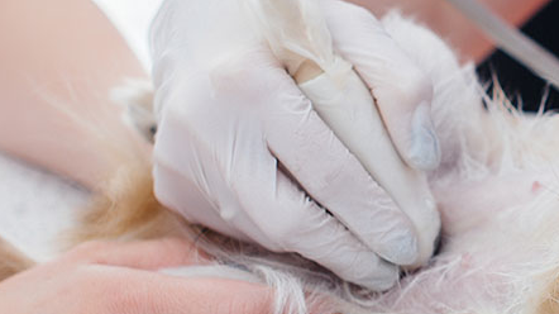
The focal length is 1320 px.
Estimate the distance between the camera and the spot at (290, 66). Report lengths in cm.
46.1
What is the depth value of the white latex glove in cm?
45.7
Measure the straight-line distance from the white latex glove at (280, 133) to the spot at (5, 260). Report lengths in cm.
14.8
